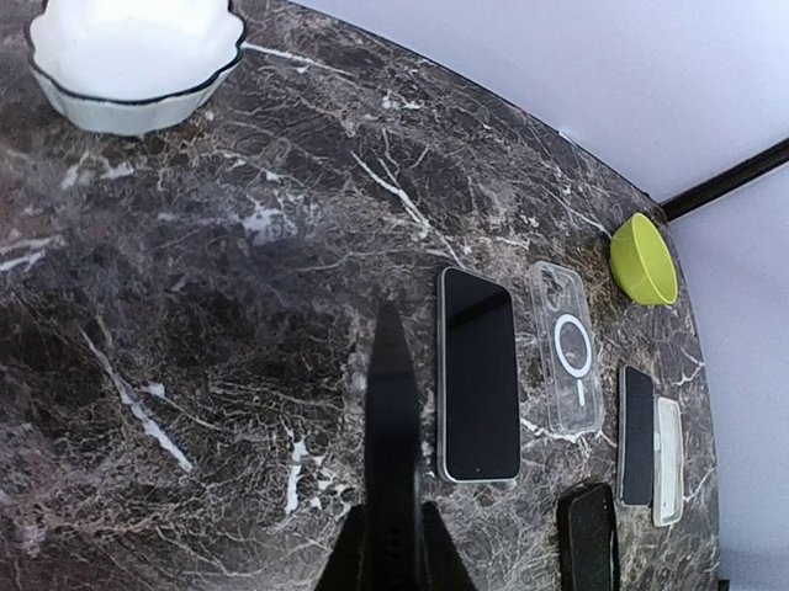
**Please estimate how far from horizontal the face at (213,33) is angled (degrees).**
41°.

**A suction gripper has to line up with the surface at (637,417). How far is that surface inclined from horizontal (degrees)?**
2°.

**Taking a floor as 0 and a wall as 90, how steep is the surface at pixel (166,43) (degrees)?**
23°.

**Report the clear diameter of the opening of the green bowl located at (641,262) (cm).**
10.4 centimetres.

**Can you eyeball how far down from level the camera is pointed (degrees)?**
52°.

